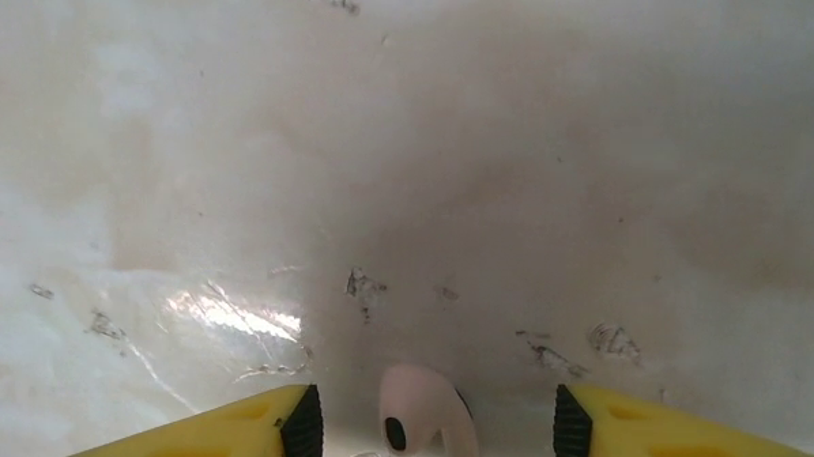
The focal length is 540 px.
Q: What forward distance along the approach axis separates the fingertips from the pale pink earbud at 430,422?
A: Approximately 5 mm
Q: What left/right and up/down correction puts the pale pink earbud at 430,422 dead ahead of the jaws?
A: 2 mm to the left, 8 mm down
